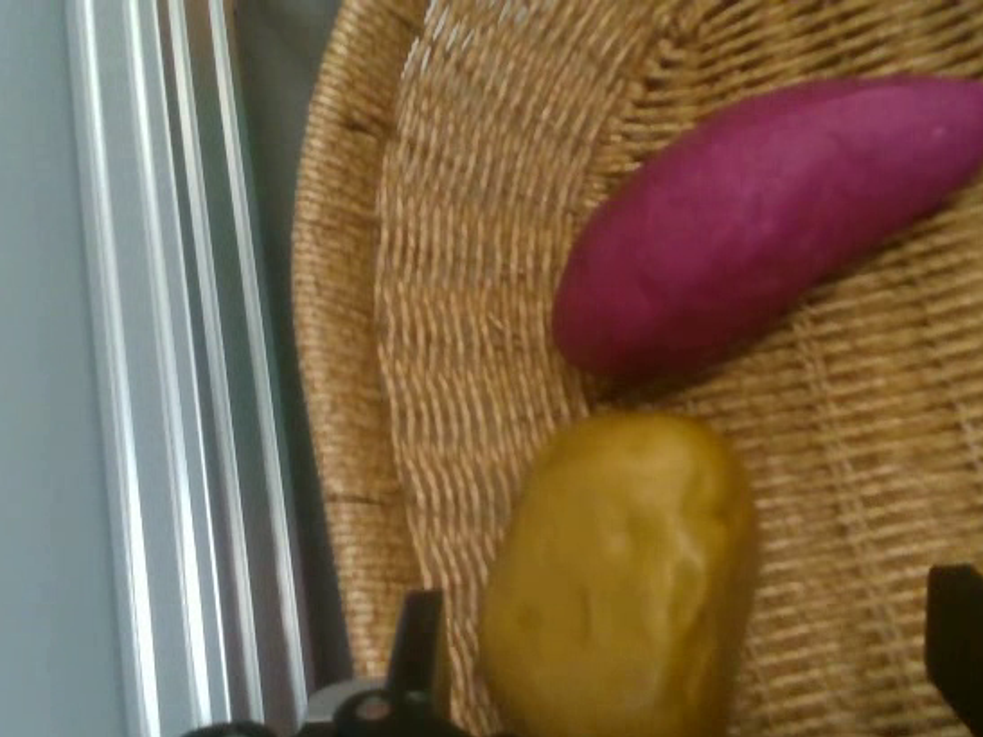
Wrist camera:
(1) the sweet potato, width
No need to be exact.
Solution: about 5 cm
